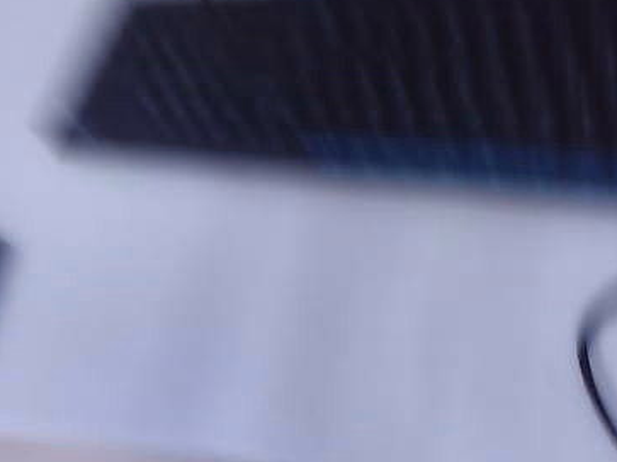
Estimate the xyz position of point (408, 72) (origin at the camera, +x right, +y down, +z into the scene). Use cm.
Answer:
(5.7, -9.0, 43.6)

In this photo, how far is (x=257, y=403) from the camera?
1.326 feet

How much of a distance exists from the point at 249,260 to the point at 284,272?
0.085 ft

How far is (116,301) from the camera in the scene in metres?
0.473

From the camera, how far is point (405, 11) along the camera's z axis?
0.458 m

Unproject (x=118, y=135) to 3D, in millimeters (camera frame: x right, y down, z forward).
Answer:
(-126, -64, 514)

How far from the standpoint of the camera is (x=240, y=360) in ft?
1.376

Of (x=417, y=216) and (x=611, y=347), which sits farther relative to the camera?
(x=417, y=216)

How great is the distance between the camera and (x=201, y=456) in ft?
1.326

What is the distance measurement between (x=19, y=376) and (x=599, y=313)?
0.334 m

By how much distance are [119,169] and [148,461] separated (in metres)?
0.200

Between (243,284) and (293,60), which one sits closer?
(243,284)

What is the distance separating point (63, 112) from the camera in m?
0.579

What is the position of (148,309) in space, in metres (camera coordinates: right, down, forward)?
(-0.094, 0.047, 0.460)

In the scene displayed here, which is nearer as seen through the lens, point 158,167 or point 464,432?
point 464,432

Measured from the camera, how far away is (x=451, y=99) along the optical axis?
0.415 m

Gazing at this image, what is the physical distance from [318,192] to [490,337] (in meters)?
0.137

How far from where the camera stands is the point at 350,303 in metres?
0.409

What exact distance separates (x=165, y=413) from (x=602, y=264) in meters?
0.239

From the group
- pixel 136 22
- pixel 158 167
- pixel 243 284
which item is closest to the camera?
pixel 243 284

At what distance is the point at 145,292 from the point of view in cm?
46.8

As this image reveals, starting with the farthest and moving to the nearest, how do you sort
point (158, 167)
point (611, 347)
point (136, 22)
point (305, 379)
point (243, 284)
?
point (136, 22)
point (158, 167)
point (243, 284)
point (305, 379)
point (611, 347)

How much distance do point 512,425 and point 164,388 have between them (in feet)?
0.624
